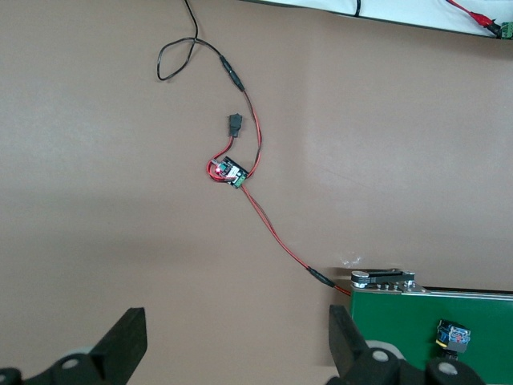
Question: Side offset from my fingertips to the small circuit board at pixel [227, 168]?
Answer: left: 4 cm

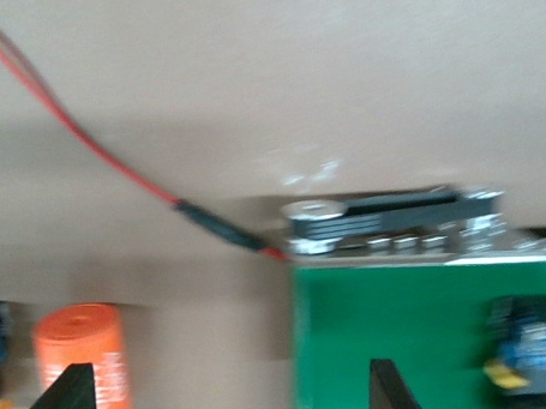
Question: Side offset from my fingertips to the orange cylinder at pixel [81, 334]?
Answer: left: 10 cm

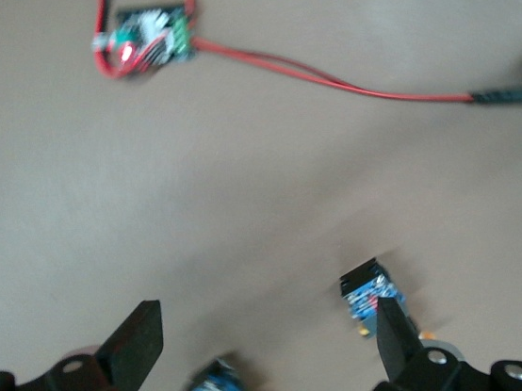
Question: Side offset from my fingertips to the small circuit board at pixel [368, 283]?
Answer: right: 6 cm

